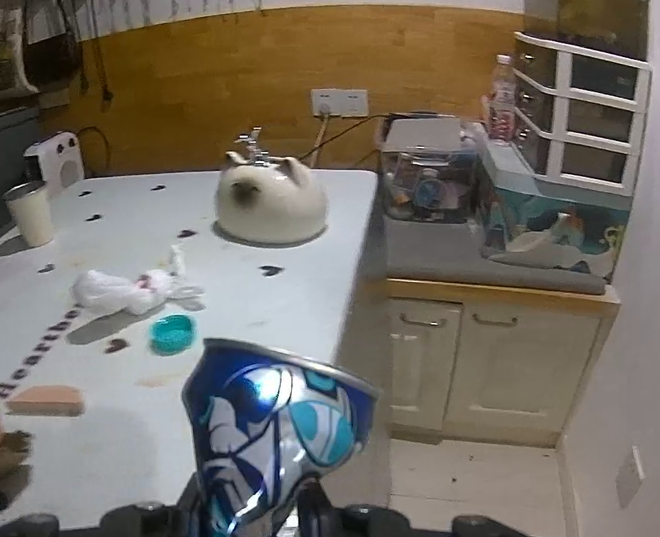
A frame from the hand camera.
### I'd like to know which is nearer the camera: the surface at (411, 511) or the teal cap at (172, 334).
the teal cap at (172, 334)

### Tell me the distance between the camera and the crushed blue drink can at (274, 438). Roughly is fine. Say it as you would aloud.
eleven centimetres

### Please determine how far apart the teal cap at (172, 334) and the surface at (72, 89) are. Roughly is fine. Say it as you would aloud.
one hundred fifty-two centimetres

### For this photo, is the surface at (304, 468) or the surface at (168, 535) closer to the camera?
the surface at (168, 535)

### If I'm looking through this camera, how far away is the surface at (166, 285)? Roughly is fine. Say it as you would aloud.
sixty-one centimetres

### Estimate the camera's range to the surface at (298, 76). Roughly is fine. Say it as you would aloud.
one hundred fifty-four centimetres

### Next: the surface at (72, 89) or the surface at (391, 319), which is closer to the camera?
the surface at (391, 319)

